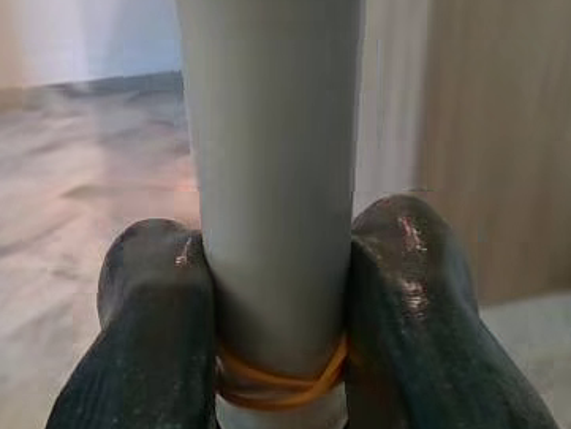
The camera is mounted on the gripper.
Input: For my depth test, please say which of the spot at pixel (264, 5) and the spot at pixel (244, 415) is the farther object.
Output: The spot at pixel (244, 415)
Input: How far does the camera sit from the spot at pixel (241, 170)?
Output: 0.076 meters
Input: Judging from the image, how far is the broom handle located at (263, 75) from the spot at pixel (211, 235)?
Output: 0.025 meters
